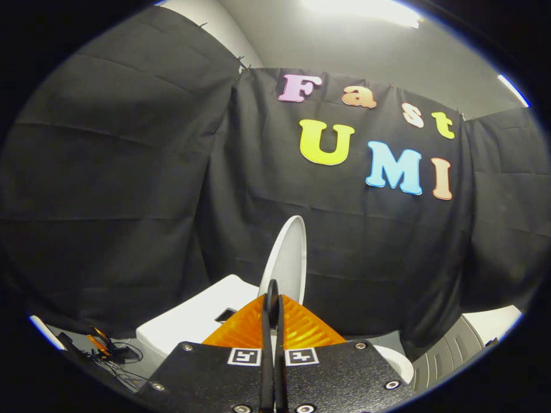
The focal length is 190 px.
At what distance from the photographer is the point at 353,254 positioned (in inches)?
38.53

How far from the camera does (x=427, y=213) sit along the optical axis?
0.917 m

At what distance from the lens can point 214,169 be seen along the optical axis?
1.060 meters

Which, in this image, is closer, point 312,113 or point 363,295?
point 363,295

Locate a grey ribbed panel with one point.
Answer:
(447, 354)

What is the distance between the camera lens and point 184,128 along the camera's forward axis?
0.859m

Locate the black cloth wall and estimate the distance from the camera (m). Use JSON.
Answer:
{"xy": [130, 173], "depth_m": 0.630}

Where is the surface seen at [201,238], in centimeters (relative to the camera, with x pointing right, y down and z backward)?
(-43.5, 21.3, -106.6)

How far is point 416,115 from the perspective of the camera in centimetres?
99.8

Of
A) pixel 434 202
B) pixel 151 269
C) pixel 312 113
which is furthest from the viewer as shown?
pixel 312 113

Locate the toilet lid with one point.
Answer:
(289, 256)

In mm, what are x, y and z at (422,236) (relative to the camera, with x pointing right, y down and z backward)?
(886, 192, -915)

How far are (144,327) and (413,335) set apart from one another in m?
1.622

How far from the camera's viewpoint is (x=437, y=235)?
895 millimetres

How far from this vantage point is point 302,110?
1152mm

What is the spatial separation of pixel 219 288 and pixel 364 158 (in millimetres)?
1063

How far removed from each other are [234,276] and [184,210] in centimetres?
59.0

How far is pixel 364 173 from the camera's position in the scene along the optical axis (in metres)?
1.019

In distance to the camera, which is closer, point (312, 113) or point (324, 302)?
point (324, 302)

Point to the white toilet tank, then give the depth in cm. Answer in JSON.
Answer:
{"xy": [195, 318], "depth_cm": 26.9}

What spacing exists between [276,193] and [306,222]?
248mm
